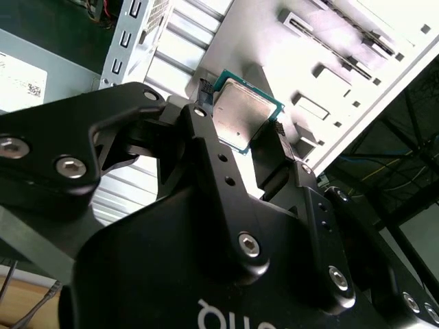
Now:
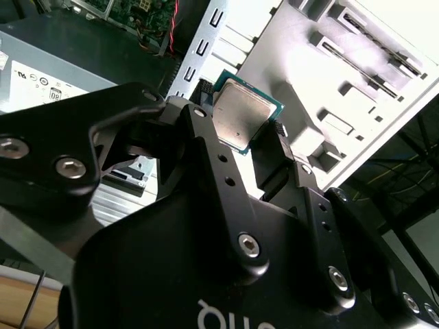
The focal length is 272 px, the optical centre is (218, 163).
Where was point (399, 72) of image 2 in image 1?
[374, 52]
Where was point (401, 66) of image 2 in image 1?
[374, 45]
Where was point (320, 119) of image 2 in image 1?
[294, 103]
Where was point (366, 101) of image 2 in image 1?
[341, 84]
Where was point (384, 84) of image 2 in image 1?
[357, 65]
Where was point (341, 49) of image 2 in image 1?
[310, 27]
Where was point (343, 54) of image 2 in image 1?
[313, 32]
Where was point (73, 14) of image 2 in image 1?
out of view
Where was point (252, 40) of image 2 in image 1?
[217, 18]
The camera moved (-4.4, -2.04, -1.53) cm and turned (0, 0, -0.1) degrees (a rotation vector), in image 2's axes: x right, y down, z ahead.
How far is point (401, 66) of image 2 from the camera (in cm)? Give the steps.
In image 1: (374, 45)
Lens distortion: small
Corrected for the turn = (374, 45) rotated by (0, 0, 0.1) degrees = (374, 45)
Disparity in x = 374 - 401 = -27 px
Pixels from centre = 374 - 218 = 156 px
Depth = (focal length · move right - pixels from centre · move ahead) / disparity = (272 · (-4.4) - 156 · (-1.53)) / (-27) = (-1196.8 - (-238.68)) / (-27) = -958.12 / (-27) = 35.5 cm
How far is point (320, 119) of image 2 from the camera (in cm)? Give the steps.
In image 1: (294, 103)
Lens distortion: small
Corrected for the turn = (294, 103) rotated by (0, 0, 0.1) degrees = (294, 103)
Disparity in x = 294 - 320 = -26 px
Pixels from centre = 294 - 218 = 76 px
Depth = (focal length · move right - pixels from centre · move ahead) / disparity = (272 · (-4.4) - 76 · (-1.53)) / (-26) = (-1196.8 - (-116.28)) / (-26) = -1080.52 / (-26) = 41.6 cm
